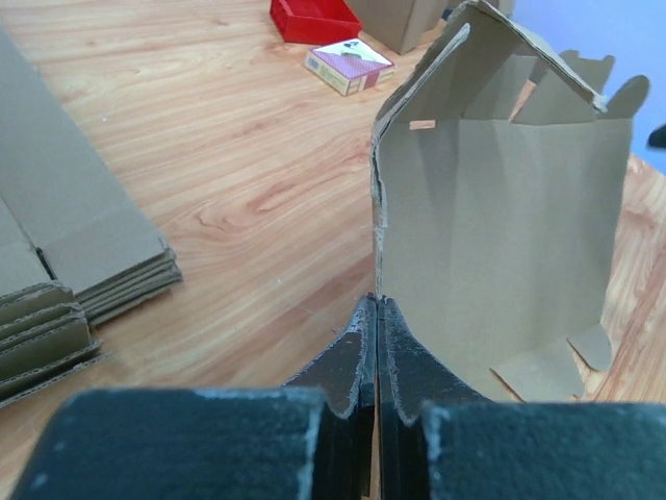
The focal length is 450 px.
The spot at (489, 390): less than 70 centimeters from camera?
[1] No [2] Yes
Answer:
2
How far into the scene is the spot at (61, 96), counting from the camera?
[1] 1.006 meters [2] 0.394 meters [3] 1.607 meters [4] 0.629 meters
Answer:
2
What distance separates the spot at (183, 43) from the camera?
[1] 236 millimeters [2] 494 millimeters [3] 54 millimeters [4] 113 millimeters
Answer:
2
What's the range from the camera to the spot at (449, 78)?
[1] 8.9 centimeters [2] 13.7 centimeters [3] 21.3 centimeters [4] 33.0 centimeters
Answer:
3
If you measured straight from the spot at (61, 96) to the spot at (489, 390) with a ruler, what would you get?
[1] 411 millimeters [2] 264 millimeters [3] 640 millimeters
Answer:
1
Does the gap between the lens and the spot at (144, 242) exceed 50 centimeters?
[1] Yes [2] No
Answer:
2
